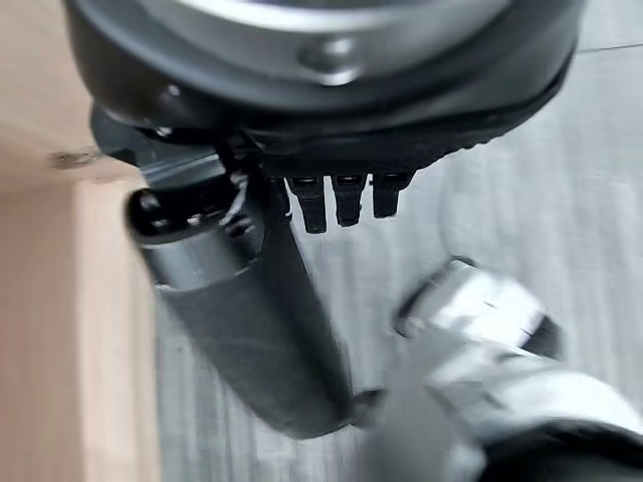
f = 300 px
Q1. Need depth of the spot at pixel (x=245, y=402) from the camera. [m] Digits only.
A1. 0.081

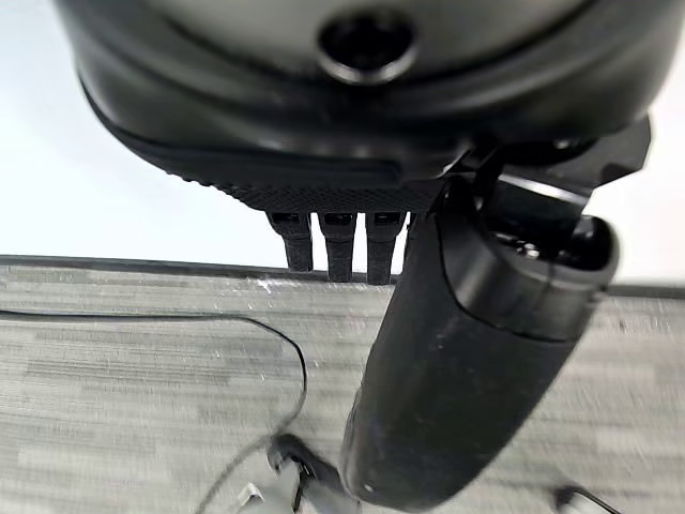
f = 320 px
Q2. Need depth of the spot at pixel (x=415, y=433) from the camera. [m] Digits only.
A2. 0.077

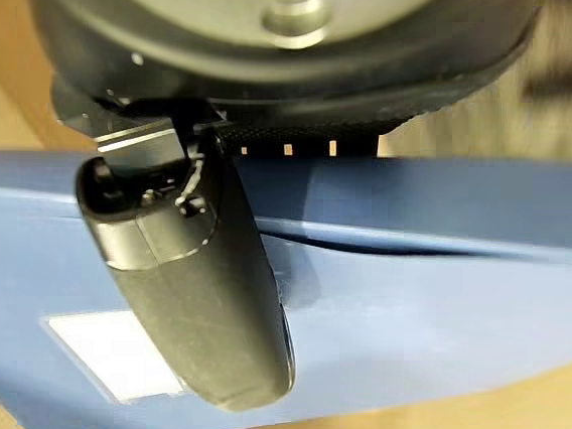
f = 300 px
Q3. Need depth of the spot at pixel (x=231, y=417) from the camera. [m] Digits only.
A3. 0.170

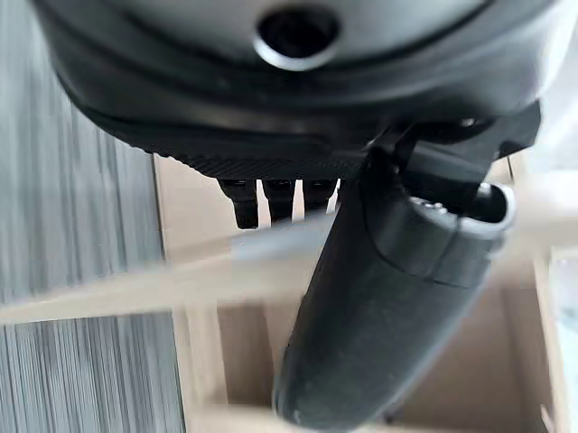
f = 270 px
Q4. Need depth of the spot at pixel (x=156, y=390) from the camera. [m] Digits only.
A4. 0.698

